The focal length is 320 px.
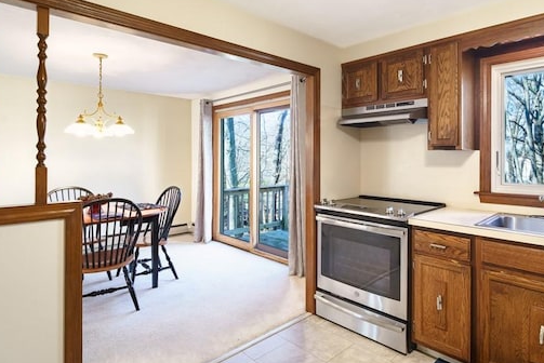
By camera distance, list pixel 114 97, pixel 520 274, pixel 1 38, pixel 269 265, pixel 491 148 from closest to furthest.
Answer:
pixel 520 274 → pixel 491 148 → pixel 1 38 → pixel 269 265 → pixel 114 97

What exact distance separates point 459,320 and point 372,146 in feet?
5.61

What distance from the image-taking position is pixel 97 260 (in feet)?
9.98

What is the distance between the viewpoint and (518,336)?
1815 mm

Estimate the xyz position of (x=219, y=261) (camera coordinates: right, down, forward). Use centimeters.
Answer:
(-69, 107, 450)

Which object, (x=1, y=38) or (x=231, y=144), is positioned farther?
(x=231, y=144)

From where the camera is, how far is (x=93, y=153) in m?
5.01

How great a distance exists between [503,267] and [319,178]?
153 centimetres

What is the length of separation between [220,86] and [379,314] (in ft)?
12.2

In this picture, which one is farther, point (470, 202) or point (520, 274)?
point (470, 202)

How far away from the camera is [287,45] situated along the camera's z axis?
8.66ft

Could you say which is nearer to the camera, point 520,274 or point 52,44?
point 520,274

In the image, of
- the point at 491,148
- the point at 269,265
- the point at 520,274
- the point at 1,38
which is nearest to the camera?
the point at 520,274

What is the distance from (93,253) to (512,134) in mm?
3604

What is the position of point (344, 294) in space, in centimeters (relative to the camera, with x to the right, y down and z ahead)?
(61, 93, 271)

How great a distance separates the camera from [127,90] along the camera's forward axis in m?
5.18

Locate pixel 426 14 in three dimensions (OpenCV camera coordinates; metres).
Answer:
(1.18, -1.28, 2.33)

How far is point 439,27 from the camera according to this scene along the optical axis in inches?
94.4

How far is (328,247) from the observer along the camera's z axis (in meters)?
2.84

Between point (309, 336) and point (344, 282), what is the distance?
50 cm

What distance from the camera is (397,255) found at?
232 centimetres

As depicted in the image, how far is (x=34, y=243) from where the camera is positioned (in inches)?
65.6

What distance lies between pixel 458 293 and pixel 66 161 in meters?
5.03
